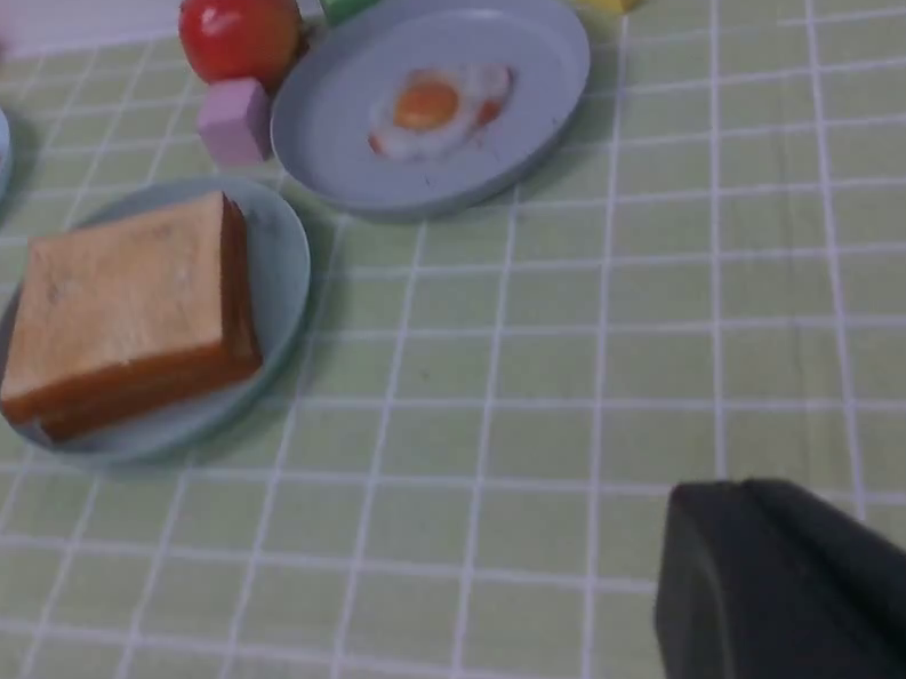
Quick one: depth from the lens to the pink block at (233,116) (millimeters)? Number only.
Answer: 610
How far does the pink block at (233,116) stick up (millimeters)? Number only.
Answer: 36
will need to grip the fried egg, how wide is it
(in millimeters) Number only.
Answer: 77
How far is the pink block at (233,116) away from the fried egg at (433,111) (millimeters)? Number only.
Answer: 117
